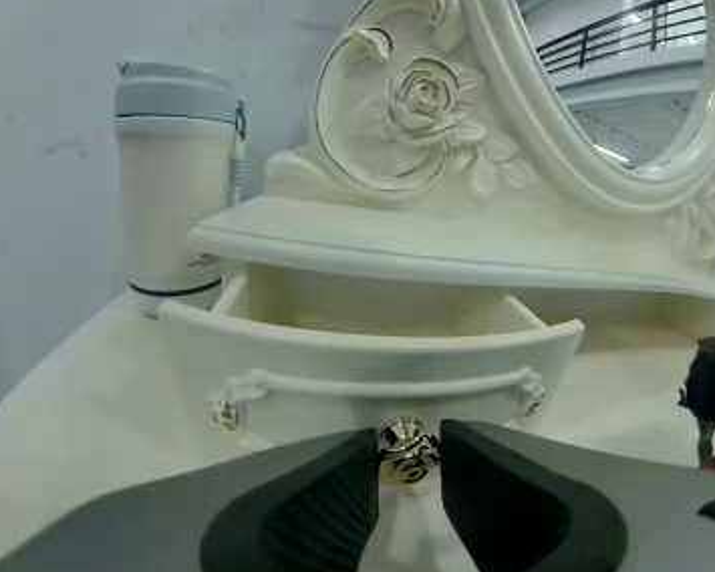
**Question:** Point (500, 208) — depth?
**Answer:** 26.8 cm

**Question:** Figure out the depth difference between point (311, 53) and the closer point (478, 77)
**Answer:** 3.3 cm

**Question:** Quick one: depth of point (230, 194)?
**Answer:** 24.2 cm

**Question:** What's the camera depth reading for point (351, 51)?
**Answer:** 20.4 cm

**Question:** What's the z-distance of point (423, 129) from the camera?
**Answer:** 22.0 cm

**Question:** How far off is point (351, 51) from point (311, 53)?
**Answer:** 7.2 cm

